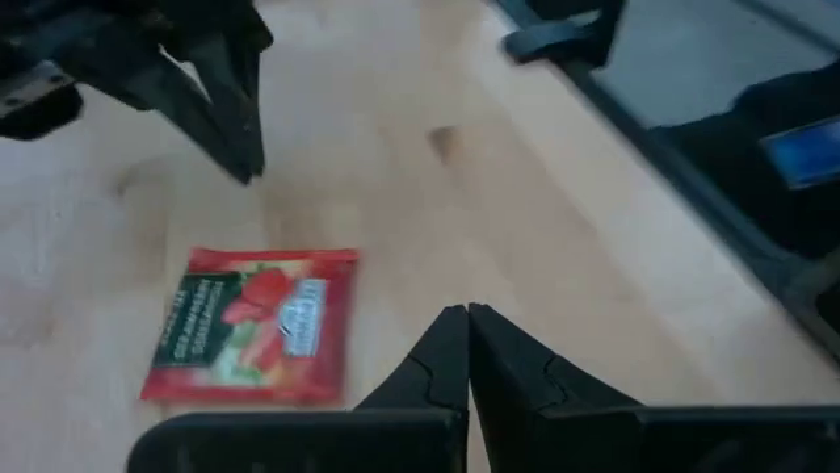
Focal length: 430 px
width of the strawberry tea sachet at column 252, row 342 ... 3.0 inches
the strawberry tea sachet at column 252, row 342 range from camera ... 6.6 inches
